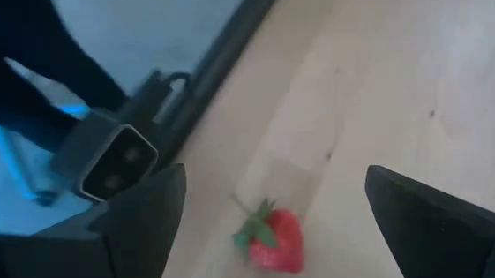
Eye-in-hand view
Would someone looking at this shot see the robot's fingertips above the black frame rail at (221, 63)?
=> No.
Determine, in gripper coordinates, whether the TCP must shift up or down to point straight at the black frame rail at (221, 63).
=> Up.
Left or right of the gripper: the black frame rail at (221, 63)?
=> Left.
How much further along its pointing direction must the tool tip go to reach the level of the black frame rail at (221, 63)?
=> 5.7 inches.
